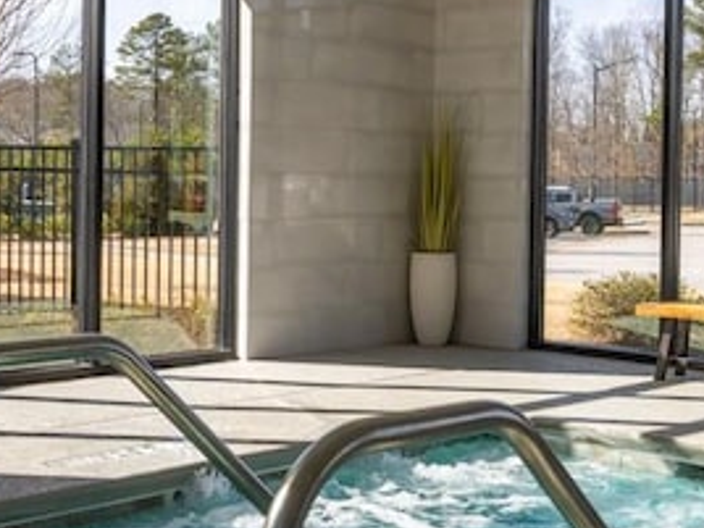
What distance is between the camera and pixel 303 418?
5548 mm

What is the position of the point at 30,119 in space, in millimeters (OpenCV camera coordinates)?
(-1556, -701, 6477)

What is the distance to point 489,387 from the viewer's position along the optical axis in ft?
21.0

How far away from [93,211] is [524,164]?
2.56m

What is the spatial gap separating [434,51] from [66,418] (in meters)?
3.66

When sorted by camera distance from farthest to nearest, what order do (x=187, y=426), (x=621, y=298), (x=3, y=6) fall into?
1. (x=621, y=298)
2. (x=3, y=6)
3. (x=187, y=426)

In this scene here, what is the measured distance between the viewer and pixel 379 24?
25.8ft

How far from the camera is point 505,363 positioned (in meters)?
7.21

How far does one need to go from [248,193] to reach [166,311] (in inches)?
30.5

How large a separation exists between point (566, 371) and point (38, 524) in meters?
3.48

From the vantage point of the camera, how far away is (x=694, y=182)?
23.4 ft

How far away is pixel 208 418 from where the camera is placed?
5.49 m

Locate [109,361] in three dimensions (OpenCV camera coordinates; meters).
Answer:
(-0.45, 0.18, 2.48)

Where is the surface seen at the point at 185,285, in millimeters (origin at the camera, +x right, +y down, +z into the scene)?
(-897, 111, 7237)

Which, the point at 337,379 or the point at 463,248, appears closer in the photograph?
the point at 337,379

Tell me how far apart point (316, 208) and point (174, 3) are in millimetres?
1404

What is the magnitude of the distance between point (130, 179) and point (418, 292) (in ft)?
6.55

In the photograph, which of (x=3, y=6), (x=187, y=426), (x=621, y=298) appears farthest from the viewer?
(x=621, y=298)

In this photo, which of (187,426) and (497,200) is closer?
(187,426)

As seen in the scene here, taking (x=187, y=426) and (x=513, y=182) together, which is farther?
(x=513, y=182)

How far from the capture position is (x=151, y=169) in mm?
7007

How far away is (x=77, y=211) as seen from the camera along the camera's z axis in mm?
6690

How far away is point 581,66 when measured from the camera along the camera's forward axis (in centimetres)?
764
